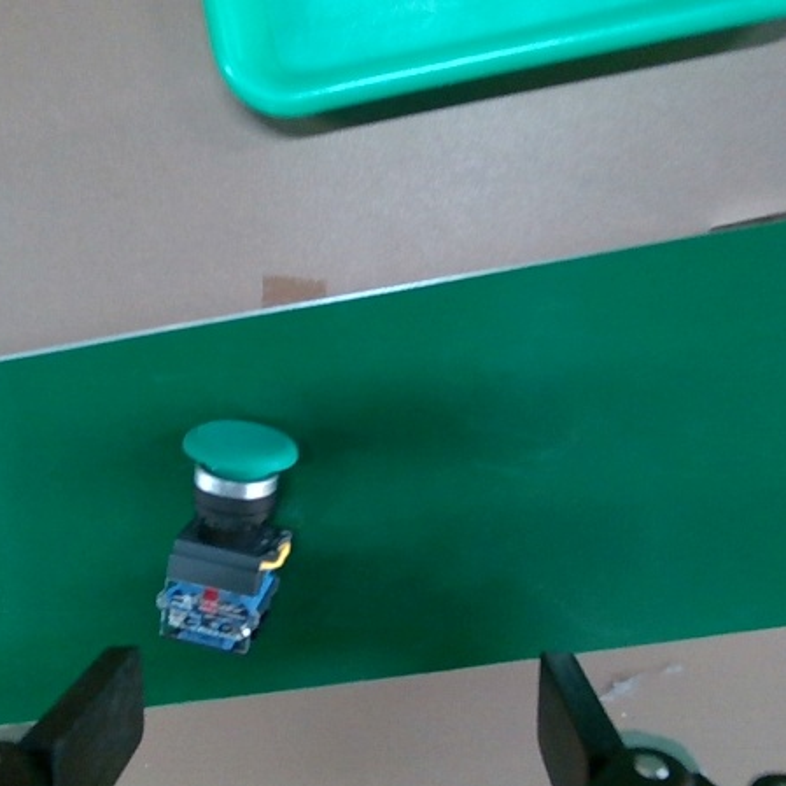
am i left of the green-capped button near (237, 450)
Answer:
no
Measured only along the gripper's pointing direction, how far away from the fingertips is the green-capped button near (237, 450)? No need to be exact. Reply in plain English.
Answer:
8 centimeters.
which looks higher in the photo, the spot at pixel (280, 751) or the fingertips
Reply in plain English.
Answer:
The fingertips are higher in the photo.
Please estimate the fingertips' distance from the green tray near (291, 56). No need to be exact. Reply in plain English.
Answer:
approx 25 centimeters
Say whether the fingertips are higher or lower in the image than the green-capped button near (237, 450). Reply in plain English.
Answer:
In the image, the fingertips appear lower than the green-capped button near (237, 450).
